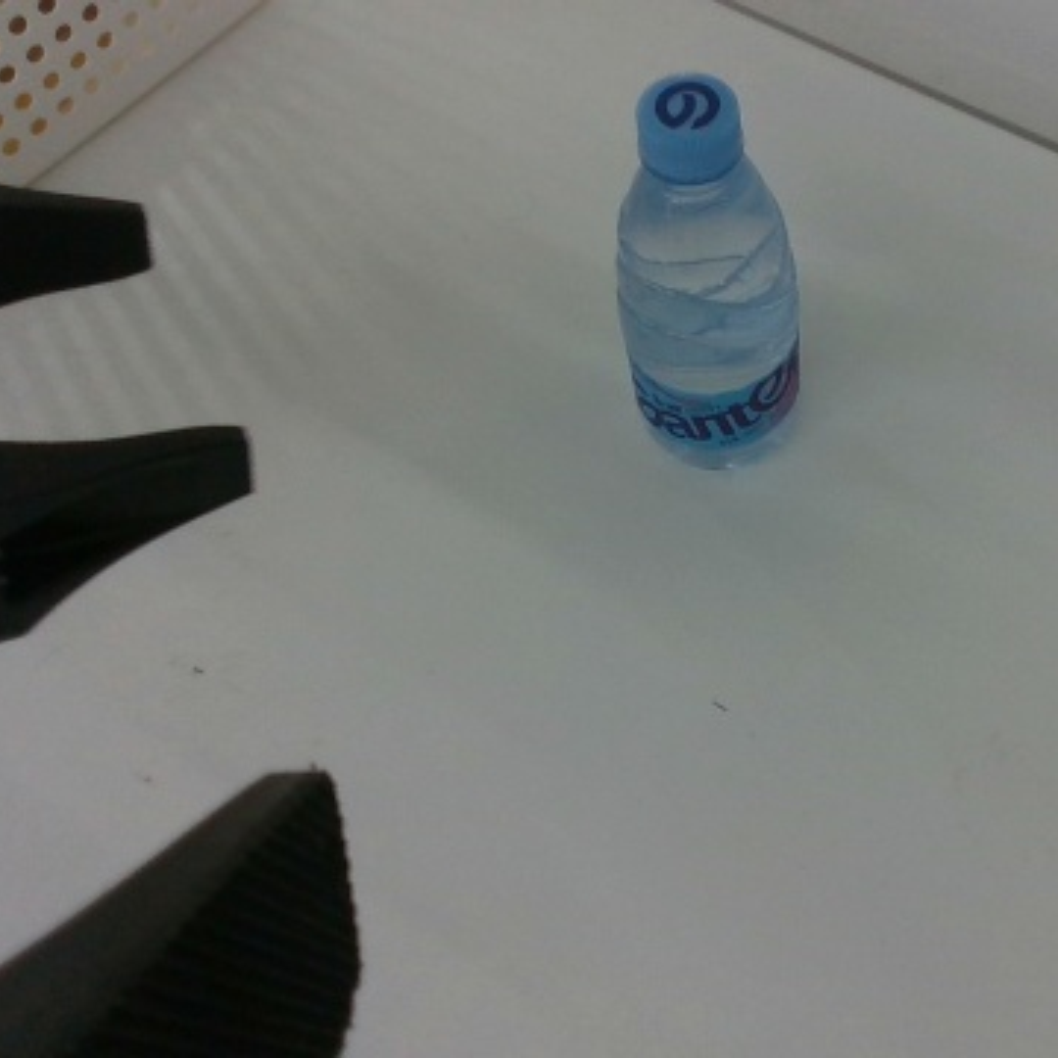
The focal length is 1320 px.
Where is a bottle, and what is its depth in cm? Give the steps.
Position in the image: (703, 265)
Endpoints: (618, 270), (794, 270)
Size in the image = 794 - 618 = 176 px
Real size ≈ 6.3 cm
Distance = focal length × real size / size in the image = 1320 × 6.3 / 176 = 47.2 cm
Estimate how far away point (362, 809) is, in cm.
46.2
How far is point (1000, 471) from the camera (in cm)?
52.3
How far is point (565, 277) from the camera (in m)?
0.569
